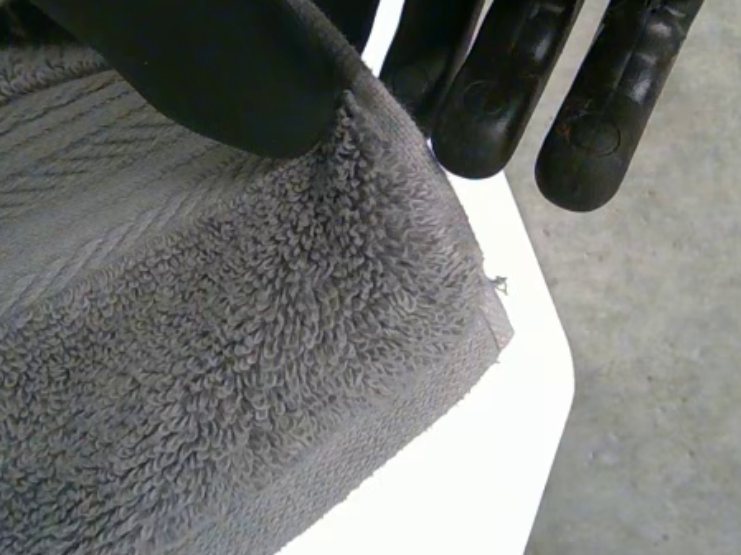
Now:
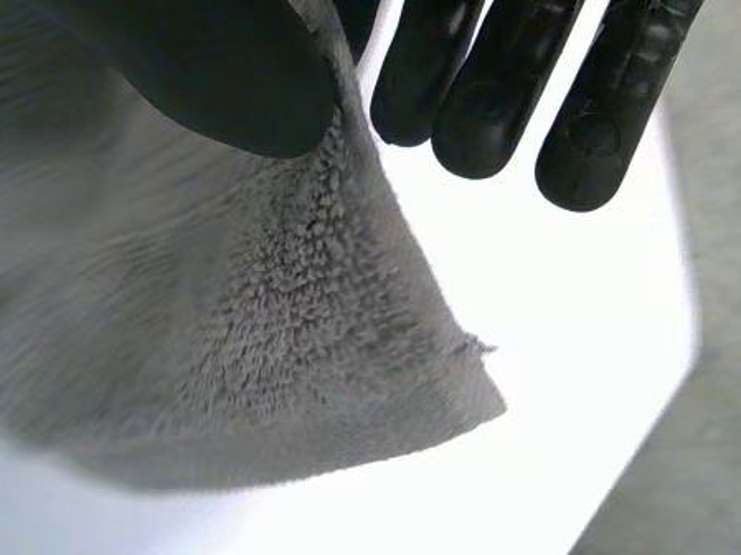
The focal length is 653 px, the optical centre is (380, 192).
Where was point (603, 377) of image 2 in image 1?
[491, 435]
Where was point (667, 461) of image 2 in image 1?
[570, 493]
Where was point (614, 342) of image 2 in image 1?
[496, 393]
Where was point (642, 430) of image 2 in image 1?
[542, 478]
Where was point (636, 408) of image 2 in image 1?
[531, 457]
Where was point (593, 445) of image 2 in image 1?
[495, 514]
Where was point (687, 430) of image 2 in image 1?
[583, 457]
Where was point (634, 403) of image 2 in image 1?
[528, 452]
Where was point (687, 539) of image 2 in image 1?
out of view
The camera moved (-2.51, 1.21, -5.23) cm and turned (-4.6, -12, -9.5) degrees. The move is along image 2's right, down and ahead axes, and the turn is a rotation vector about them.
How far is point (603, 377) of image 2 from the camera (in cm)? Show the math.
Same point in image 1: (491, 435)
Lens distortion: small
With the camera's turn undone = (491, 435) rotated by (4.6, 12, 9.5) degrees = (594, 415)
Disparity in y = 415 - 377 = 38 px
Pixels from centre = 415 - 192 = 223 px
Depth = (focal length · move down - pixels from centre · move ahead) / disparity = (653 · 1.21 - 223 · (-5.23)) / 38 = (790.13 - (-1166.29)) / 38 = 1956.42 / 38 = 51.5 cm
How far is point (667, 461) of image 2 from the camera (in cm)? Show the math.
Same point in image 1: (570, 493)
Lens distortion: small
With the camera's turn undone = (570, 493) rotated by (4.6, 12, 9.5) degrees = (667, 492)
Disparity in y = 492 - 461 = 31 px
Pixels from centre = 492 - 192 = 300 px
Depth = (focal length · move down - pixels from centre · move ahead) / disparity = (653 · 1.21 - 300 · (-5.23)) / 31 = (790.13 - (-1569)) / 31 = 2359.13 / 31 = 76.1 cm
